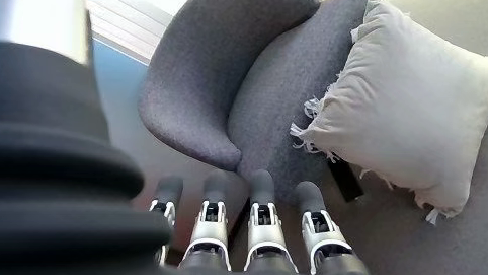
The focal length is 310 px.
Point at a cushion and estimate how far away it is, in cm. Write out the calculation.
Position in the image: (406, 113)
Endpoints: (375, 172), (446, 40)
Apparent size = √((446 - 375)² + (172 - 40)²) = 150 px
Actual size ≈ 33.5 cm
Distance = focal length × actual size / apparent size = 310 × 33.5 / 150 = 69.2 cm
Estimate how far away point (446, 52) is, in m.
0.720
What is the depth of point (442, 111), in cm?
69.4
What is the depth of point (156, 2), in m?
2.096
